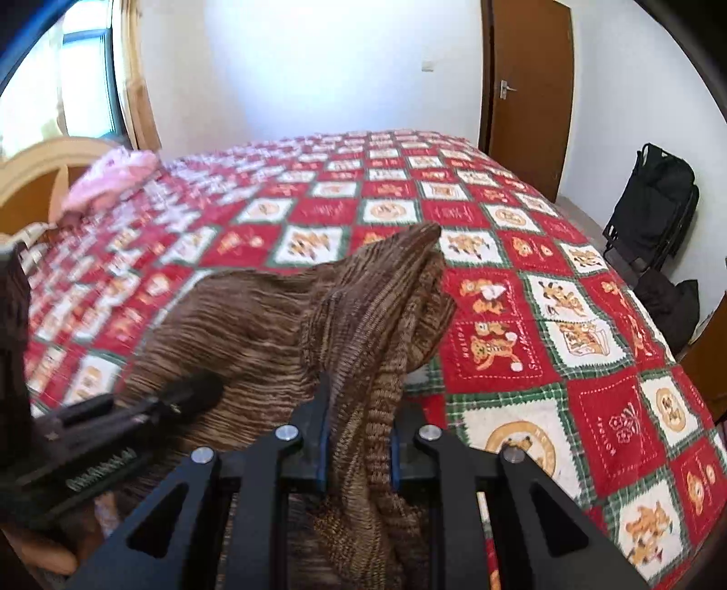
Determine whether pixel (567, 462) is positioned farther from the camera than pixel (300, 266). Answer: No
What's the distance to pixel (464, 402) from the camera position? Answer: About 16.7 cm
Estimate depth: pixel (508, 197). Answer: About 42.3 cm
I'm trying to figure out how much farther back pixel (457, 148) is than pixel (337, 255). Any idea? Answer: About 40.3 cm
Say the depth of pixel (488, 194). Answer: About 42.8 cm
